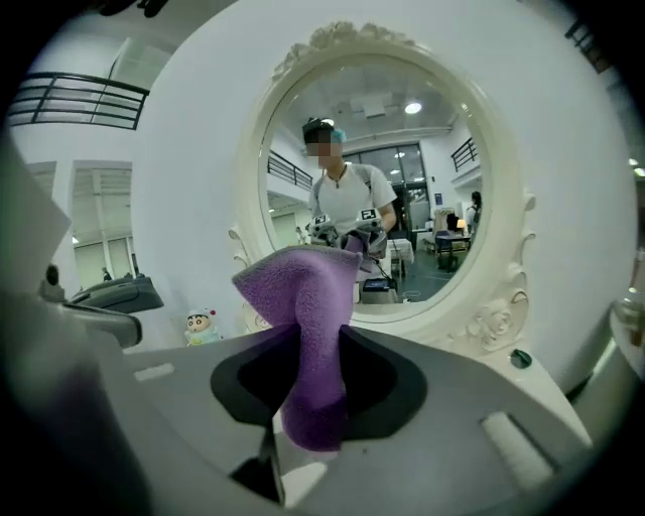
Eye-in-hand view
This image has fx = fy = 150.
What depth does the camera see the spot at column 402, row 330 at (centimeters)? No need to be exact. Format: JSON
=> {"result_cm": 26}
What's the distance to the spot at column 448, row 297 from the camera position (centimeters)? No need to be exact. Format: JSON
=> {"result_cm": 23}
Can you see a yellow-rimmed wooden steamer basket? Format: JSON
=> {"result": false}
